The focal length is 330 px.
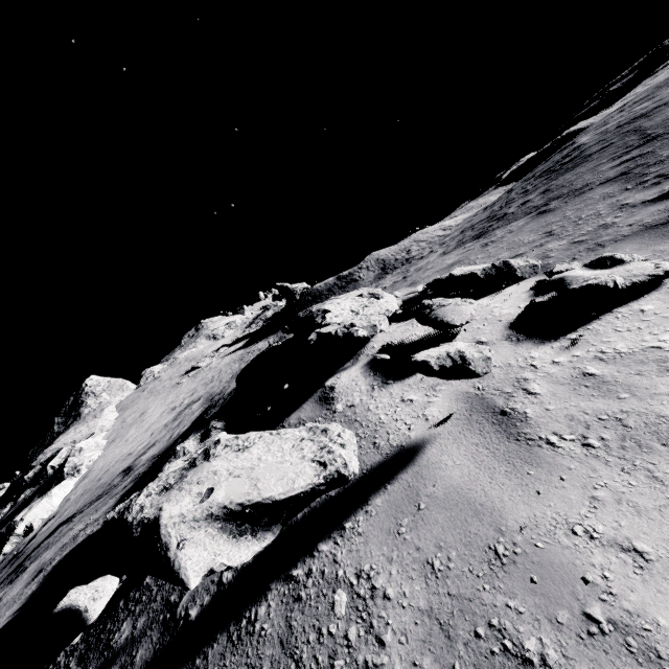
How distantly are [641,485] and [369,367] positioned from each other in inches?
126

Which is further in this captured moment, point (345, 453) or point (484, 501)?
point (484, 501)

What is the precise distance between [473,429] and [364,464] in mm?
993

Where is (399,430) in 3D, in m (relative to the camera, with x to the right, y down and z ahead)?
(0.60, 0.89, 3.10)

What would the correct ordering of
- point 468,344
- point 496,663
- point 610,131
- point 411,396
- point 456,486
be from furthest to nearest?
point 610,131
point 411,396
point 468,344
point 456,486
point 496,663

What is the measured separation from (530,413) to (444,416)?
0.68m

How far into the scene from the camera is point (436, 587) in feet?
6.01

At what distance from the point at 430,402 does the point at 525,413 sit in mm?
881

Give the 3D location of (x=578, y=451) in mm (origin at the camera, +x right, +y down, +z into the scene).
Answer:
(1505, 719, 2062)

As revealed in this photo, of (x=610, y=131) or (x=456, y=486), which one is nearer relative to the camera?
(x=456, y=486)

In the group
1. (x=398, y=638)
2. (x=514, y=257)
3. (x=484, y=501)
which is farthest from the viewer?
(x=514, y=257)

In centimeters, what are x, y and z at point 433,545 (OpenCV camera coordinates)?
(60, 128, 203)

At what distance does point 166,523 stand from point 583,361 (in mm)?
3182

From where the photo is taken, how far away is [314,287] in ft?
128

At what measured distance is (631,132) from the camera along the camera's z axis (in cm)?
1050

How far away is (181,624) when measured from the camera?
2773 mm

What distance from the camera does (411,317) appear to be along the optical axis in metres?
6.19

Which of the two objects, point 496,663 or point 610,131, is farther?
point 610,131

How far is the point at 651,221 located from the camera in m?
4.61

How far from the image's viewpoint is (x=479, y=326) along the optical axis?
4.28 meters

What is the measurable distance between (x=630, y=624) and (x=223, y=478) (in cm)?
185

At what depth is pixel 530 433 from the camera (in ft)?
7.73

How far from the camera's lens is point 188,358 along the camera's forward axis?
161 ft
